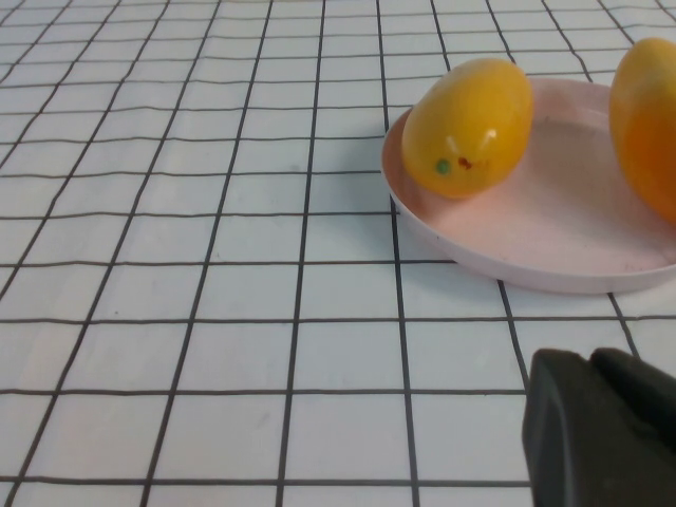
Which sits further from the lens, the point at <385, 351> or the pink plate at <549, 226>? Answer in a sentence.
The pink plate at <549, 226> lies farther out.
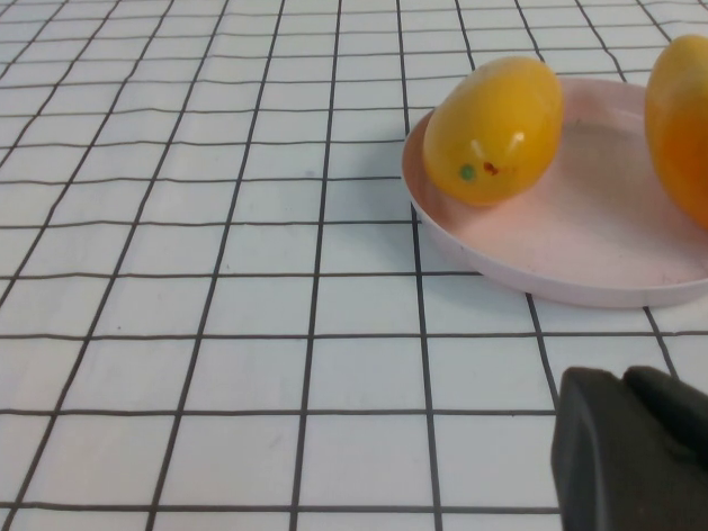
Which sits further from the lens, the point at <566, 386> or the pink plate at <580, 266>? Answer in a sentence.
The pink plate at <580, 266> lies farther out.
